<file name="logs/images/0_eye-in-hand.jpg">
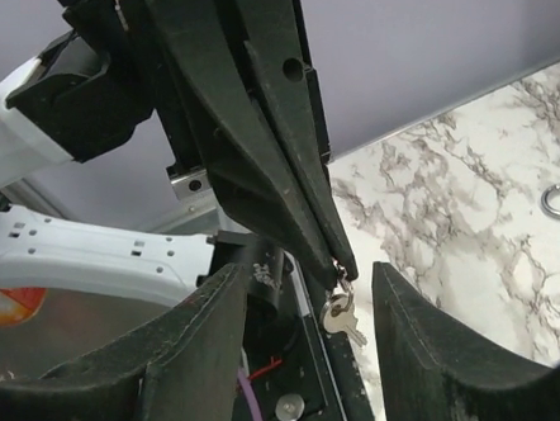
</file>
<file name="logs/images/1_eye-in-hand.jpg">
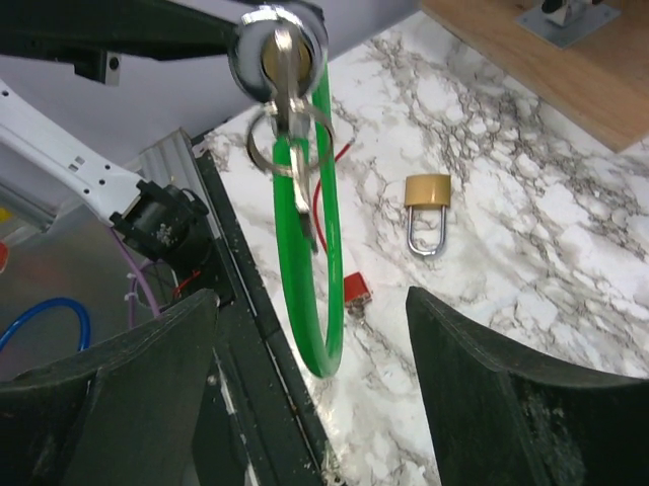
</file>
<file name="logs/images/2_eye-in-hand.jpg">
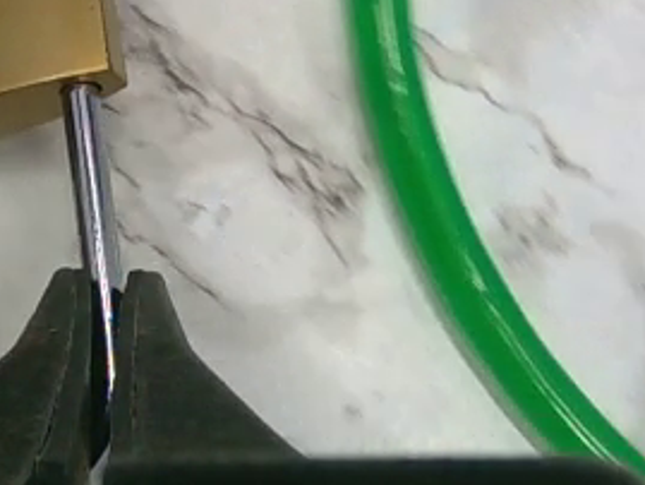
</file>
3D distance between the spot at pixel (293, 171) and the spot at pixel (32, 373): 107 millimeters.
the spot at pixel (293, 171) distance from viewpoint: 198 millimeters.
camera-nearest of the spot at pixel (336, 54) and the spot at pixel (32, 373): The spot at pixel (32, 373).
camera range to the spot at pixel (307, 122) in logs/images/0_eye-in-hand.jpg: 188 millimeters.
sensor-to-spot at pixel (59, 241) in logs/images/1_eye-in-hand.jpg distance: 692 millimeters.
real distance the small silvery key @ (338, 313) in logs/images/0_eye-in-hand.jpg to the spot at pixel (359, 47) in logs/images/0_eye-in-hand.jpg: 548 millimeters.
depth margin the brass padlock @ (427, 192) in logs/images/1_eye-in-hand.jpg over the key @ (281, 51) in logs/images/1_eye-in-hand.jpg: 413 millimeters.
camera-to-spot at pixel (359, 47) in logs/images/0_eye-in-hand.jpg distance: 660 millimeters.
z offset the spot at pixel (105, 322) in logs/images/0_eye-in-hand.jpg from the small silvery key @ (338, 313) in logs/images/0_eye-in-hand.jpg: 498 millimeters.
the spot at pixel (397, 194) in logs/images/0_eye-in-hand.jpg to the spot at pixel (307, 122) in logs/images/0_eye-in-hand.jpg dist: 460 millimeters.
